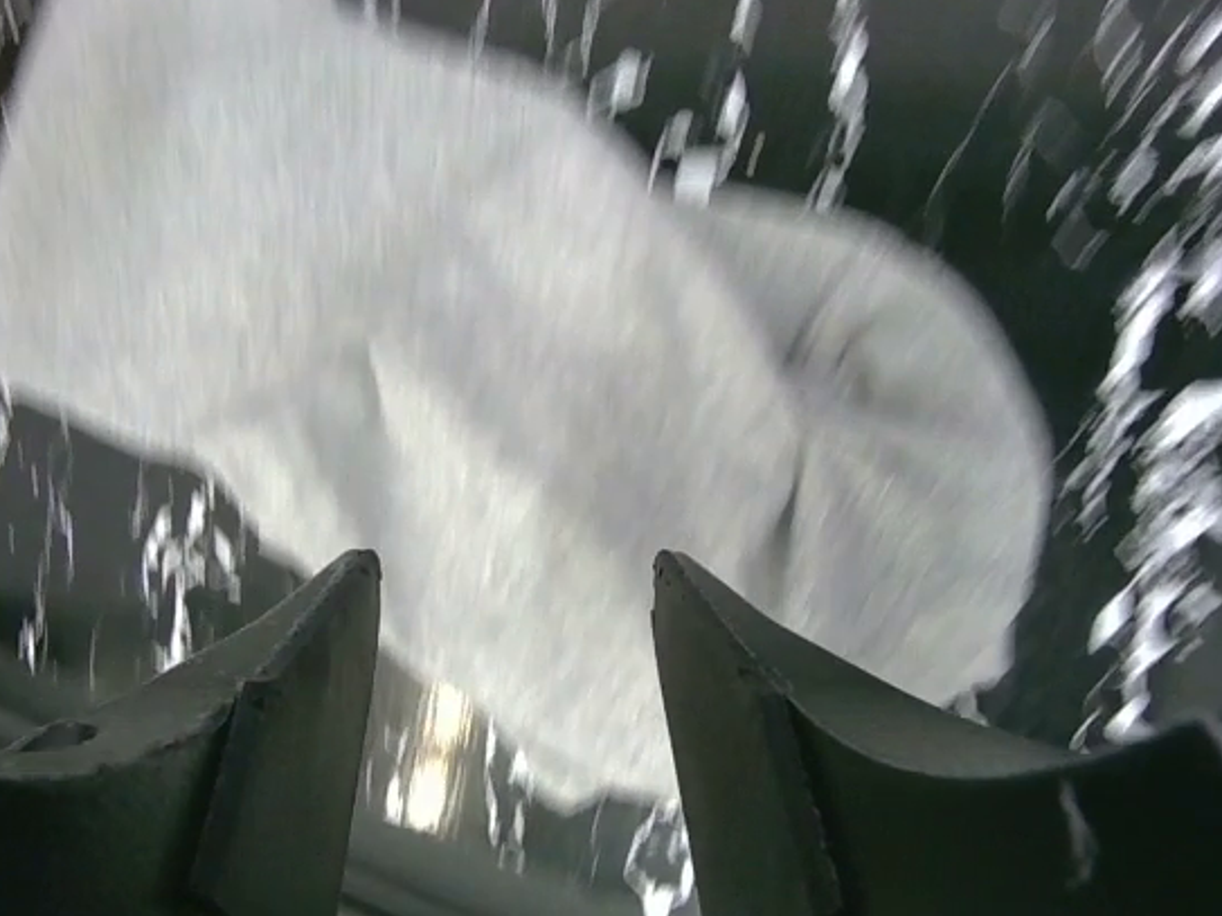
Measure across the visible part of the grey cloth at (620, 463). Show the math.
Real size ≈ 44.6 cm
Edges: (3, 150), (1006, 659)
Apparent size = √((1006 - 3)² + (659 - 150)²) = 1125 px
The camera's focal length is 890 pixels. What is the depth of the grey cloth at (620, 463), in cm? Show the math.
Depth = focal length × real size / apparent size = 890 × 44.6 / 1125 = 35.3 cm
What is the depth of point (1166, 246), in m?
0.266
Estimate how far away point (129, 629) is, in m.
0.386
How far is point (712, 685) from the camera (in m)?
0.105
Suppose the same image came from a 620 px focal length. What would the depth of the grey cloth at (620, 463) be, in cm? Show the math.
Depth = focal length × real size / apparent size = 620 × 44.6 / 1125 = 24.6 cm
